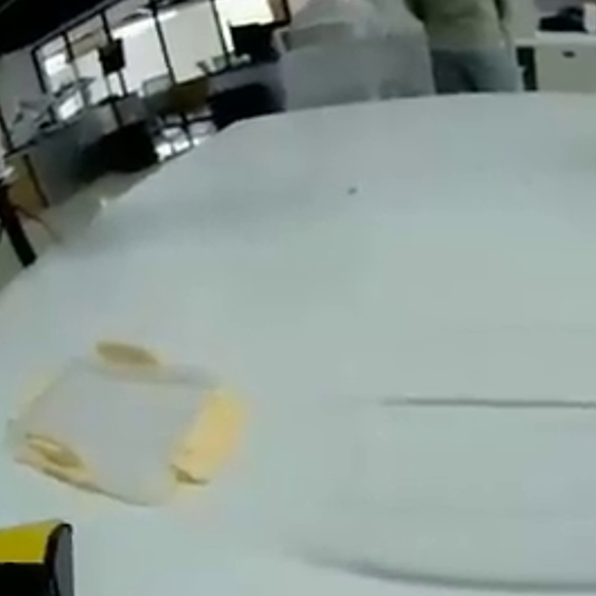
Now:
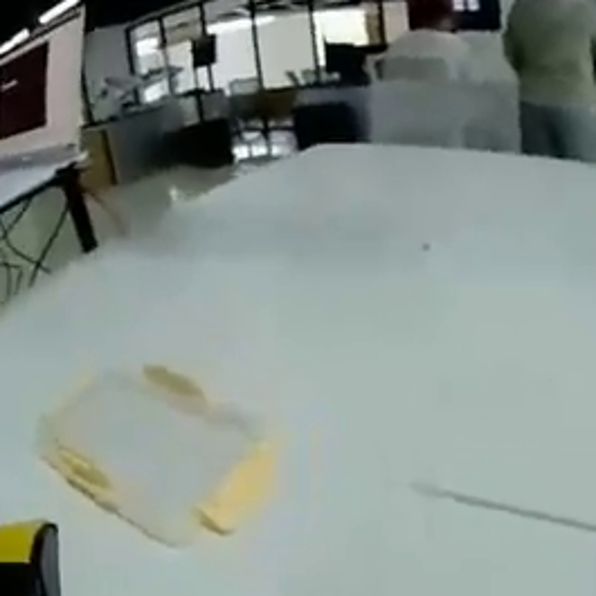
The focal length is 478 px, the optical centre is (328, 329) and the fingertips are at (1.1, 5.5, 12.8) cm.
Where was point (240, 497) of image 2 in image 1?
[210, 447]
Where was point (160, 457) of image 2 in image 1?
[127, 427]
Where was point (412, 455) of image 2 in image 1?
[370, 374]
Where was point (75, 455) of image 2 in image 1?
[47, 441]
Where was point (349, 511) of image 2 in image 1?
[316, 437]
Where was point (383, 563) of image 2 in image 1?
[357, 477]
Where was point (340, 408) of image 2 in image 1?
[292, 346]
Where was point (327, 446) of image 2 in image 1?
[284, 382]
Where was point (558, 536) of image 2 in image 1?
[532, 418]
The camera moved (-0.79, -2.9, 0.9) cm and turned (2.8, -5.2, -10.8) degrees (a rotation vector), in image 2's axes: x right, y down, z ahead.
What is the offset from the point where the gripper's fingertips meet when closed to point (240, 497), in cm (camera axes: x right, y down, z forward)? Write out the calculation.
In image 1: (210, 447)
Lens distortion: too large to triangulate
Depth by eye ≈ 27.3 cm
Right of the camera ≈ -5.3 cm
Down from the camera ≈ 10.2 cm
From the fingertips = (right, down, depth) - fingertips = (-5.3, 10.2, 27.3) - (1.1, 5.5, 12.8) = (-6.4, 4.7, 14.5) cm
Between the fingers? no
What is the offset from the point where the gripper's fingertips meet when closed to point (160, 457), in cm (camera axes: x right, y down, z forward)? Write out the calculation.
In image 1: (127, 427)
Lens distortion: too large to triangulate
Depth by eye ≈ 30.5 cm
Right of the camera ≈ -11.5 cm
Down from the camera ≈ 8.8 cm
From the fingertips = (right, down, depth) - fingertips = (-11.5, 8.8, 30.5) - (1.1, 5.5, 12.8) = (-12.6, 3.3, 17.7) cm
Between the fingers? no
